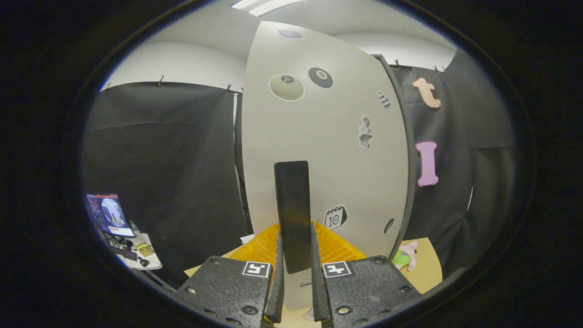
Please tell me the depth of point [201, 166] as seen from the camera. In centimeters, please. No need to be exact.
Roughly 93 cm.
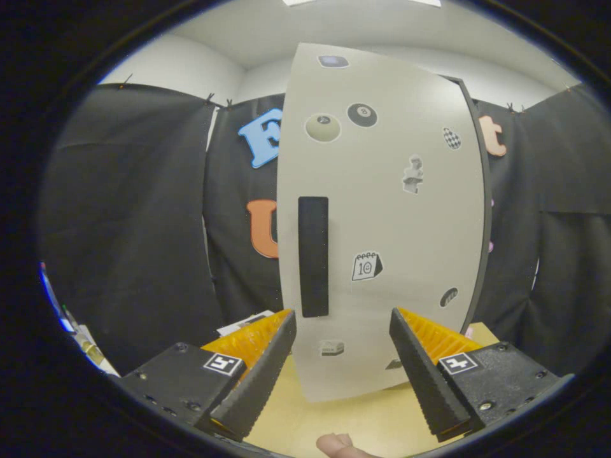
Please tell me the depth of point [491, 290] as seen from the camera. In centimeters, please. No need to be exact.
Roughly 70 cm.
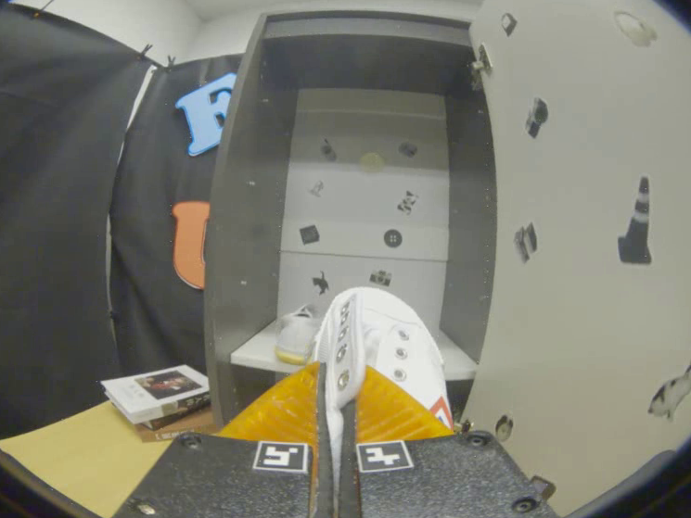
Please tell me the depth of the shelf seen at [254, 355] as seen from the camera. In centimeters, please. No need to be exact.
Roughly 39 cm.
